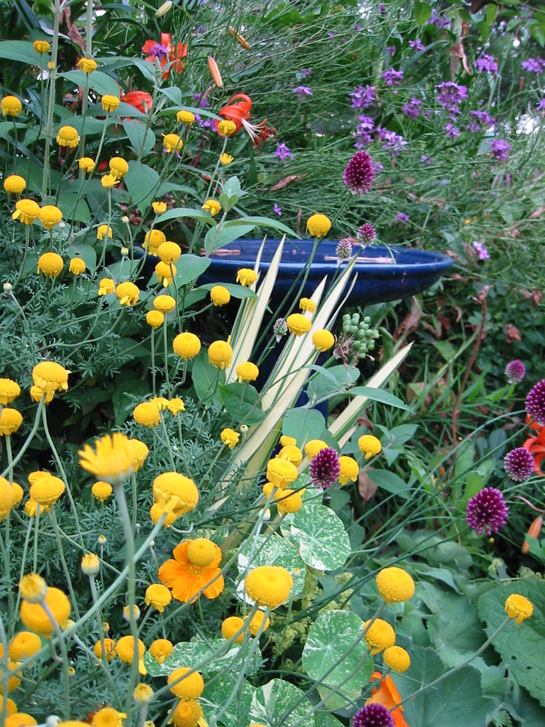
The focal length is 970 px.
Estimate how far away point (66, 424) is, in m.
0.910
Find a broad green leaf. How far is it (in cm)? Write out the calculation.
Location: (206, 657)
Endpoints: (144, 660), (260, 656)
Span in the image = sqrt((260 - 144)^2 + (660 - 656)^2) = 116 px
Actual span: about 7.6 cm
Depth = focal length * actual span / span in the image = 970 * 7.6 / 116 = 63.6 cm
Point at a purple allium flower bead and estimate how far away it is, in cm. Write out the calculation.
Location: (325, 468)
Endpoints: (322, 488), (330, 447)
Span in the image = sqrt((330 - 322)^2 + (488 - 447)^2) = 42 px
Actual span: about 3.0 cm
Depth = focal length * actual span / span in the image = 970 * 3.0 / 42 = 69.3 cm
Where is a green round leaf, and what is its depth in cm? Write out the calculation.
Location: (338, 657)
Endpoints: (333, 611), (341, 707)
Span in the image = sqrt((341 - 333)^2 + (707 - 611)^2) = 96 px
Actual span: about 6.8 cm
Depth = focal length * actual span / span in the image = 970 * 6.8 / 96 = 68.7 cm
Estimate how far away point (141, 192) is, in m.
0.886
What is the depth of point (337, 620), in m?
0.696
